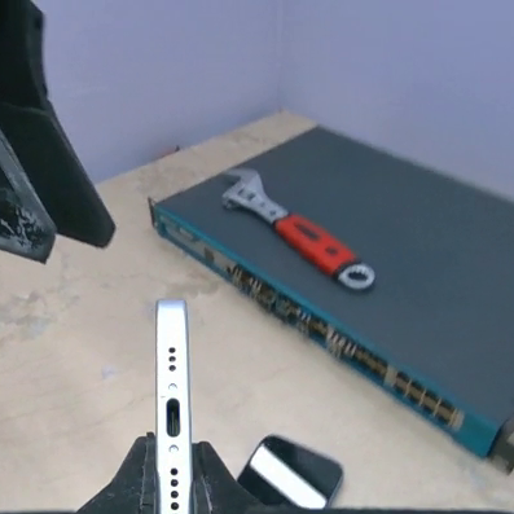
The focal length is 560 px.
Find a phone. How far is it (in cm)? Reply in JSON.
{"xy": [290, 475], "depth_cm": 43.9}
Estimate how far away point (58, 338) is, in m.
0.59
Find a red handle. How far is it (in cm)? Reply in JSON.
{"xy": [321, 249], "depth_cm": 56.5}
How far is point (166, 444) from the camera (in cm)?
11.8
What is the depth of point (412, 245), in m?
0.58
